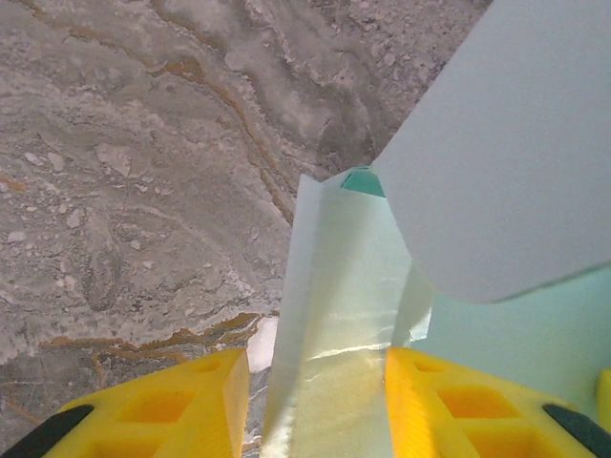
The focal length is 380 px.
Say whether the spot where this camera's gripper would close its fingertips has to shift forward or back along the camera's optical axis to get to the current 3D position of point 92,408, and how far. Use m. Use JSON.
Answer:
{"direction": "back", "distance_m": 0.030}

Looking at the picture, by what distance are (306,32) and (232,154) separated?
0.046m

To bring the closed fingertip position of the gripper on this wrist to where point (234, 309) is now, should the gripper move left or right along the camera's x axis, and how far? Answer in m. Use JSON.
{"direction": "left", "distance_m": 0.025}

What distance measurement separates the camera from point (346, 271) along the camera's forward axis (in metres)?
0.116

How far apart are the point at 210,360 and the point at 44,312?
0.200 feet

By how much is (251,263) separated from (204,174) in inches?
1.24

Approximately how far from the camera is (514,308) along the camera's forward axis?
0.440 ft

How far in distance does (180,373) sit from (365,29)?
115 mm

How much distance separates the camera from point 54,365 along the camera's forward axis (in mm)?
110

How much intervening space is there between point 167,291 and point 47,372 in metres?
0.041

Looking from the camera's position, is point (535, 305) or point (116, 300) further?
point (535, 305)

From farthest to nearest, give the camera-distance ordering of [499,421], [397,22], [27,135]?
[397,22] > [27,135] > [499,421]

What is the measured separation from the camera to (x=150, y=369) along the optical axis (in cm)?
11.5

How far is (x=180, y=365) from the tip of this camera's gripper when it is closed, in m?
0.032

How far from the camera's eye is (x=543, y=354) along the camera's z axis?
0.140 meters

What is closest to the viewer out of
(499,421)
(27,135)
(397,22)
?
(499,421)

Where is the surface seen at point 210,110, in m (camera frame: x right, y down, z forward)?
(-0.030, -0.036, 0.114)

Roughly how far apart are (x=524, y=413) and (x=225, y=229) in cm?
8.9

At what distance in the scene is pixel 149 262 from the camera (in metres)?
0.113

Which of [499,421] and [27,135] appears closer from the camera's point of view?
[499,421]

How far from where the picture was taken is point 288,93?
0.119 m

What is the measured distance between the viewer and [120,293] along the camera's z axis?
112 mm

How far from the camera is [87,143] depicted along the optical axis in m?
0.108

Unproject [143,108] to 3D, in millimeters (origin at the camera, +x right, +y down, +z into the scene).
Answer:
(-49, -36, 110)

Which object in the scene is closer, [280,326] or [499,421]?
[499,421]

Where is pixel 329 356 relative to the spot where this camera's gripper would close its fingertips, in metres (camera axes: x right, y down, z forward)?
(0.005, 0.005, 0.025)

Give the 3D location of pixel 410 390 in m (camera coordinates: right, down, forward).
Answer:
(0.019, 0.030, 0.070)
